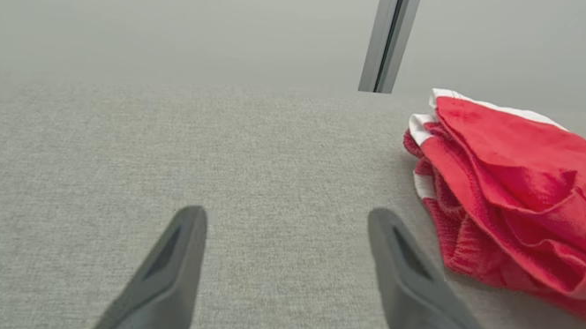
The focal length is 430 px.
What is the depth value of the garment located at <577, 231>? 18.3 centimeters.
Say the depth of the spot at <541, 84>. 80.4 centimeters.
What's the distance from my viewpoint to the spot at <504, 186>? 21.7 centimeters.
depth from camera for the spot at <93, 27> 67.6 centimeters.
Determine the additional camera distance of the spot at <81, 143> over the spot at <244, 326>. 10.6 centimeters.
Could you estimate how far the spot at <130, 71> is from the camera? 71.9 centimeters.
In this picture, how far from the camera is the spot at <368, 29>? 72.5 centimeters.
